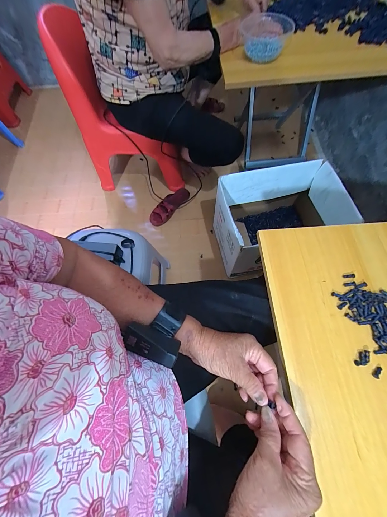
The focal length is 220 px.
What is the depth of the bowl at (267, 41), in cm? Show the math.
Edge pixels: (240, 28), (294, 28)
Physical size ≈ 16.2 cm
Size in the image = 294 - 240 = 54 px
Distance = focal length * physical size / size in the image = 220 * 16.2 / 54 = 66.0 cm
